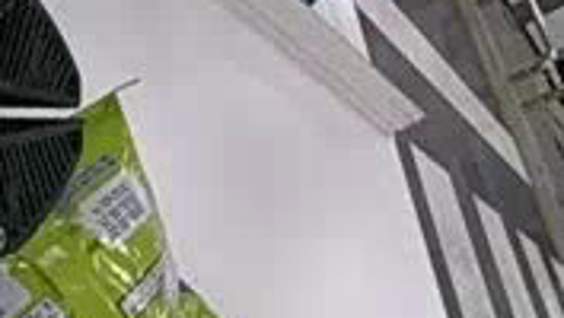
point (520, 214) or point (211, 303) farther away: point (520, 214)
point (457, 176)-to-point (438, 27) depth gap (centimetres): 175
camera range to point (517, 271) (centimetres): 453
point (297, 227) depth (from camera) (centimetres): 50
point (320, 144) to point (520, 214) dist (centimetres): 521
